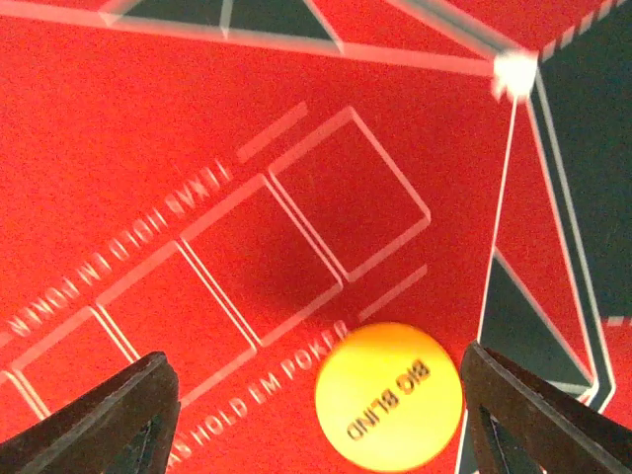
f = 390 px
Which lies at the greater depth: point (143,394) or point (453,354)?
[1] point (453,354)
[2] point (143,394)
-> [1] point (453,354)
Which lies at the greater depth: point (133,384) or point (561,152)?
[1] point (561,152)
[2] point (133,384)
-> [1] point (561,152)
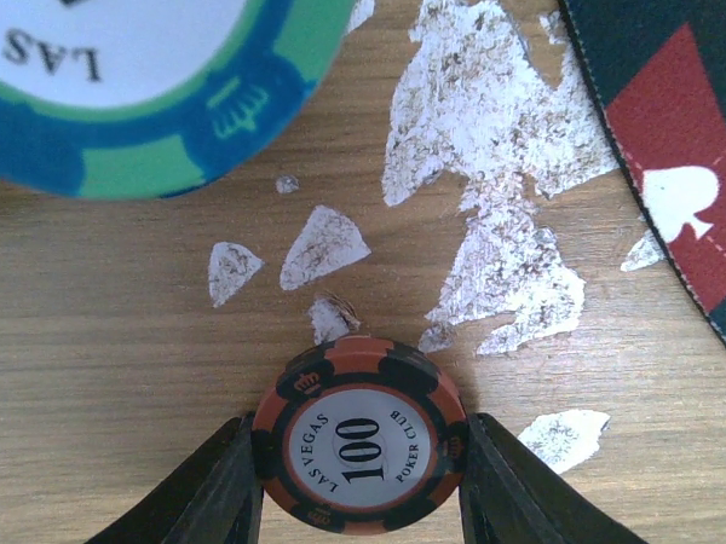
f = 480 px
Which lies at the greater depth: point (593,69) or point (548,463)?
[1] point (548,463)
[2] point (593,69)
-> [1] point (548,463)
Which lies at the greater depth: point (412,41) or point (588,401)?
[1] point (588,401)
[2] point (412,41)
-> [1] point (588,401)
